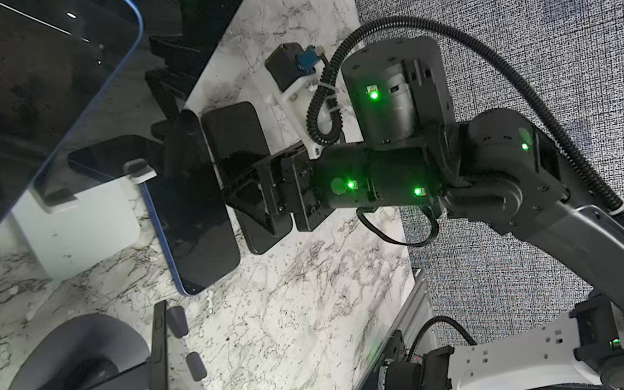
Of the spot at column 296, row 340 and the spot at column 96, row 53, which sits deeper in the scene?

the spot at column 296, row 340

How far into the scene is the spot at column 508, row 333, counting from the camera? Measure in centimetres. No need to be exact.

79 centimeters

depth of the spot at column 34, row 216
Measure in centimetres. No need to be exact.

26 centimeters

